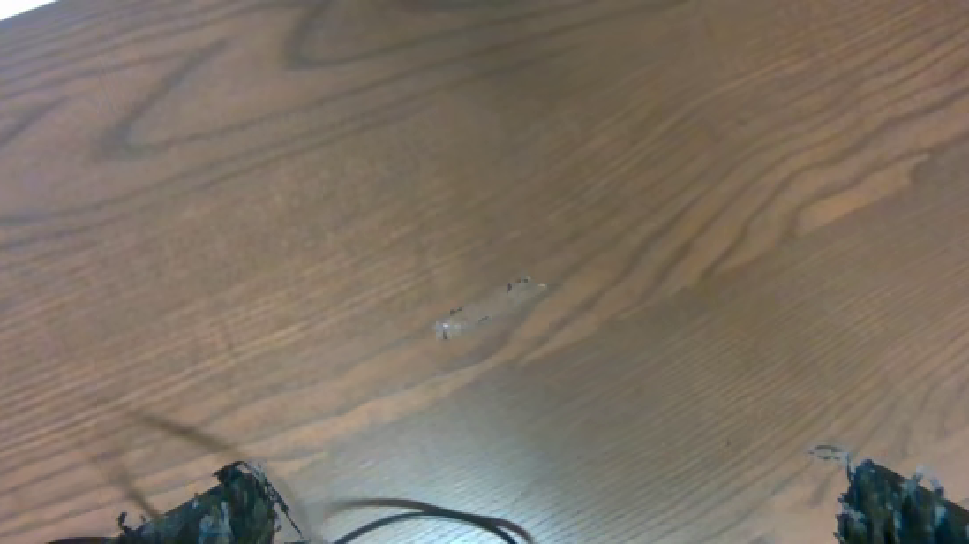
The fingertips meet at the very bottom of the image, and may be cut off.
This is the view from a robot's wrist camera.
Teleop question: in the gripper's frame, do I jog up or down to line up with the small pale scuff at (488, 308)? It's down in the gripper's frame.
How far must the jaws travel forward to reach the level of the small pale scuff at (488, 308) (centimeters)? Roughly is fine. I'd say 29 cm.
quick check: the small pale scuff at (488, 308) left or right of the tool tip From what I can see, left.
